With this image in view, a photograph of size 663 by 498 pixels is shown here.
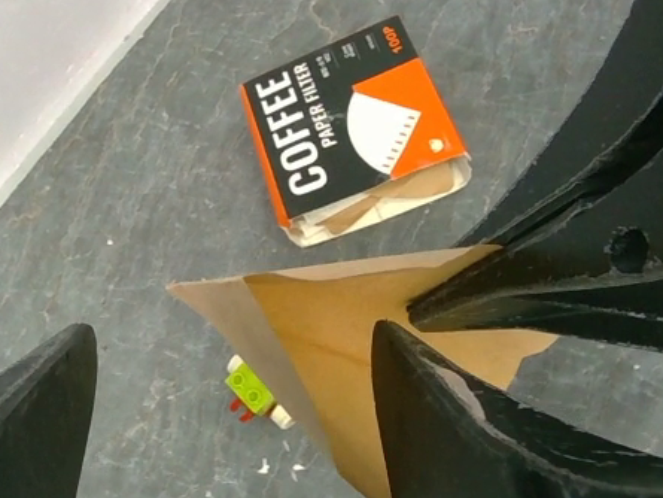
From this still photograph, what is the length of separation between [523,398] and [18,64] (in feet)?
1.63

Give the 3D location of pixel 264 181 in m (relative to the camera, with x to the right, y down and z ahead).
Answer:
(-0.058, -0.057, 0.540)

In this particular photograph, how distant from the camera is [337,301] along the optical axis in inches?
6.61

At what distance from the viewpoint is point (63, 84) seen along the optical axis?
59.4cm

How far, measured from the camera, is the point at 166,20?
0.61 metres

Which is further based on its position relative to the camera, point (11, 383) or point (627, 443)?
point (627, 443)

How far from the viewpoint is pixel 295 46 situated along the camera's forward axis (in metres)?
0.58

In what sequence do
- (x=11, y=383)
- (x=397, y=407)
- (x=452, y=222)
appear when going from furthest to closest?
(x=452, y=222) > (x=397, y=407) > (x=11, y=383)

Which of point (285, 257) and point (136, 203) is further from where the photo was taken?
point (136, 203)

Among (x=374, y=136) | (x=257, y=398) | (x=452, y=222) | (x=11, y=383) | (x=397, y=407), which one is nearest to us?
(x=11, y=383)

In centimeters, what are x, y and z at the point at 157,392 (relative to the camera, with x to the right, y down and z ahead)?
(-13.8, 11.3, 49.2)

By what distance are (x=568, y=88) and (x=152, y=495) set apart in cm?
44.3

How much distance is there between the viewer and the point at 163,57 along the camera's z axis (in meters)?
0.60

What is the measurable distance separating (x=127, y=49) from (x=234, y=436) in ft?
1.26

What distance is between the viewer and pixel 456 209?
506 mm

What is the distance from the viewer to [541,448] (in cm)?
8.2

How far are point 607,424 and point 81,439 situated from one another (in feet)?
1.30

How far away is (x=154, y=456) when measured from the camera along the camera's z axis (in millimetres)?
477

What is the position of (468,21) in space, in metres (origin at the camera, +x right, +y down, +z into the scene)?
(0.111, -0.189, 0.559)

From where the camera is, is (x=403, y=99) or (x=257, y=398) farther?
(x=403, y=99)

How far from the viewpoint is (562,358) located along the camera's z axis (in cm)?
46.0

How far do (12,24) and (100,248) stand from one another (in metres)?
0.21

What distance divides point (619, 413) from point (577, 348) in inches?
1.87
